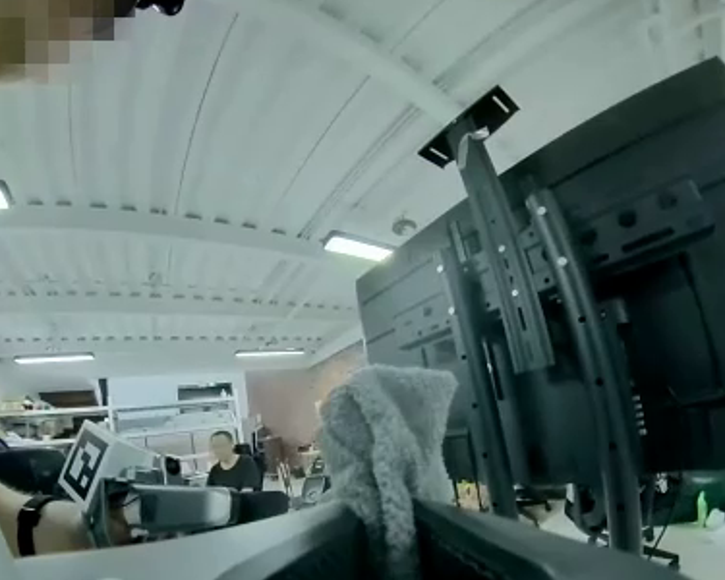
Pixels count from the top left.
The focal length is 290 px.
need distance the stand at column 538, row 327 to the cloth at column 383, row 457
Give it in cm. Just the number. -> 45.2
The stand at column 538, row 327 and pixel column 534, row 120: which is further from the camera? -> pixel column 534, row 120
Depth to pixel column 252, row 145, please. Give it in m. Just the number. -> 1.845
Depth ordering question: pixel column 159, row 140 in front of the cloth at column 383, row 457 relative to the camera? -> no
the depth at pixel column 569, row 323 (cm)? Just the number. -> 36.5
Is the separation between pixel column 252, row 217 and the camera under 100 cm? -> no
